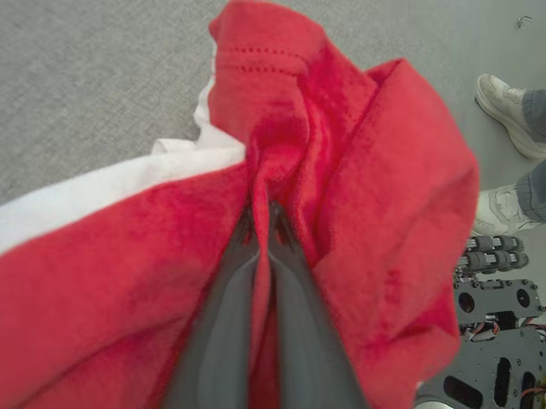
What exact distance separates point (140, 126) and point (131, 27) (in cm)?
6.4

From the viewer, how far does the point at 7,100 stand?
9.0 cm

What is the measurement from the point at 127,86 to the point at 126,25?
0.142 feet

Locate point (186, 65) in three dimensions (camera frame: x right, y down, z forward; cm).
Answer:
(-4.6, -7.4, 14.2)

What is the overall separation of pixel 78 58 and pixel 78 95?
2.1cm

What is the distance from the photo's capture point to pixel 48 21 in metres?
0.11

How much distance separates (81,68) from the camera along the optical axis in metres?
0.11

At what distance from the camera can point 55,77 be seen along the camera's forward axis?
103 millimetres

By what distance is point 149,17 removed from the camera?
0.14 metres

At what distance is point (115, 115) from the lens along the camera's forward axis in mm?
109

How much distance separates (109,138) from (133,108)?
20 mm

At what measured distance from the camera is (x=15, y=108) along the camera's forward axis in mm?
90

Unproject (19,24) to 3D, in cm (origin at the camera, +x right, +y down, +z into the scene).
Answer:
(-10.9, -7.8, 10.4)

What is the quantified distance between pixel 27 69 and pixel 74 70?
0.02 metres

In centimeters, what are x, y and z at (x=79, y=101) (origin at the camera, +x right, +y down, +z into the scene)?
(-7.8, -4.2, 10.4)

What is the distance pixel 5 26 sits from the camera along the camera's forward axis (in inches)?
3.97

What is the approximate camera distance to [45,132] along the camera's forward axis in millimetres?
91

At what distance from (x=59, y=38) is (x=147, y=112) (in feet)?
0.17
